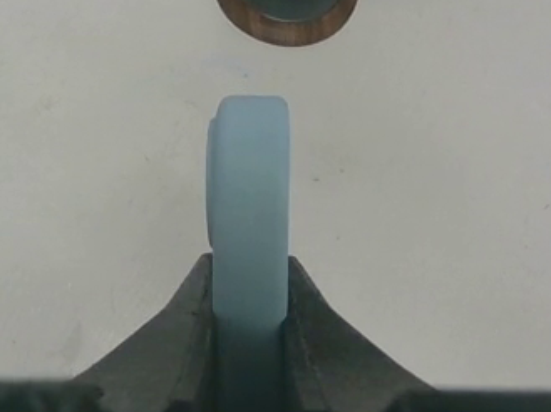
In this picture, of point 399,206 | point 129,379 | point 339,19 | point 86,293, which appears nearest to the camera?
point 129,379

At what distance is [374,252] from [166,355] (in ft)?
0.957

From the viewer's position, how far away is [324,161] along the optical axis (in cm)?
38.4

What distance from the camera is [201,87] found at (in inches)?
15.29

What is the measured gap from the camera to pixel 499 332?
366mm

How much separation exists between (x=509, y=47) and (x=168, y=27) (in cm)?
22.0

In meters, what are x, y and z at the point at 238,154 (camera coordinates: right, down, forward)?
(-0.006, -0.008, 0.100)

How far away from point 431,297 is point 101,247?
0.184m

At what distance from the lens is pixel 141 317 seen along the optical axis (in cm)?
34.4

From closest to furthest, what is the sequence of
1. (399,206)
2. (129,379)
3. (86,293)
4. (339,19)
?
(129,379), (86,293), (399,206), (339,19)

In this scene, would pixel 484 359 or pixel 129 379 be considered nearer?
pixel 129 379

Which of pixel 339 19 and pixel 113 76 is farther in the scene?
pixel 339 19

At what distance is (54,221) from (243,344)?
0.280 meters

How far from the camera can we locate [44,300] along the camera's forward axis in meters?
0.340

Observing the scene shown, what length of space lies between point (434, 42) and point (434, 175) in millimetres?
91

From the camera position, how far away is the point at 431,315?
364 millimetres

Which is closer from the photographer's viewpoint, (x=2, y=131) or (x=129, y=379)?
(x=129, y=379)

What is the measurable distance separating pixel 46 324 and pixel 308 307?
264 mm

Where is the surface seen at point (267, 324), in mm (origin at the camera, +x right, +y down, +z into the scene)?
(-1, 18, 99)

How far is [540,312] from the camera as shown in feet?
1.224

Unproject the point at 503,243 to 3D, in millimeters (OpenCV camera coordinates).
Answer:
(132, 22, 383)

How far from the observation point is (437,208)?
384mm

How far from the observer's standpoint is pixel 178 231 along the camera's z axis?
360mm
